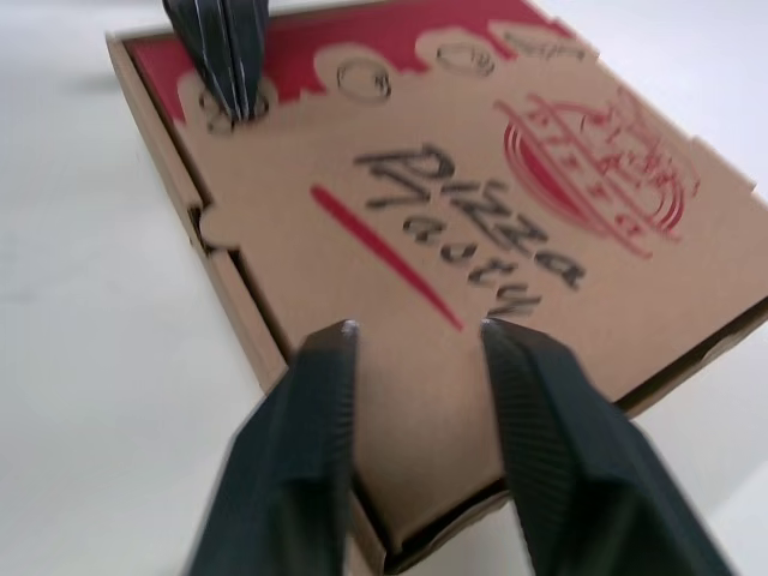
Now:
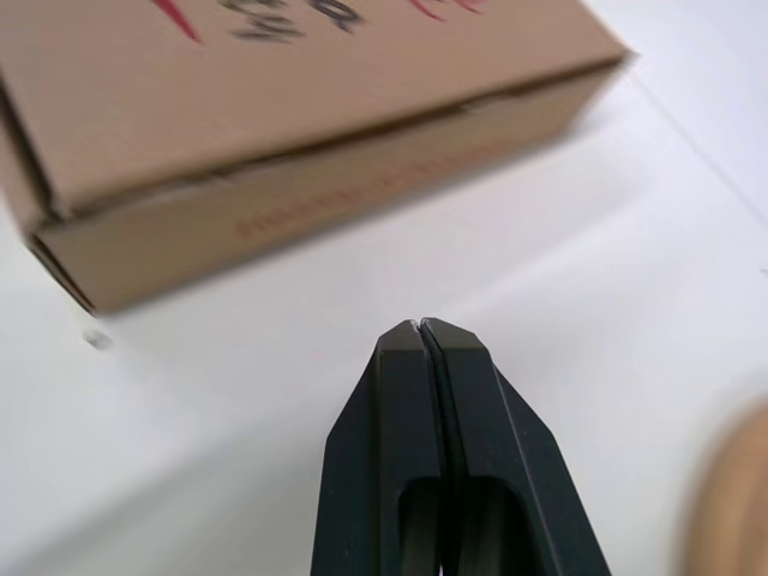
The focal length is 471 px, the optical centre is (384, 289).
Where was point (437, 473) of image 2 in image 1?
on the gripper
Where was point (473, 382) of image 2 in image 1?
on the gripper
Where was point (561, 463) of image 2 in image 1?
on the gripper
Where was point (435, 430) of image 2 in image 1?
on the gripper
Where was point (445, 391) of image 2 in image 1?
on the gripper
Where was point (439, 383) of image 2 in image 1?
on the gripper
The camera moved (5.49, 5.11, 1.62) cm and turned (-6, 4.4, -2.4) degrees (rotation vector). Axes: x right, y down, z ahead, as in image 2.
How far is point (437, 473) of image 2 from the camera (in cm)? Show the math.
In image 1: it moves with the camera, so can't triangulate
Estimated depth ≈ 5.7 cm
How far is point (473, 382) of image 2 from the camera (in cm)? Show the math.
In image 1: it moves with the camera, so can't triangulate
Estimated depth ≈ 6.8 cm
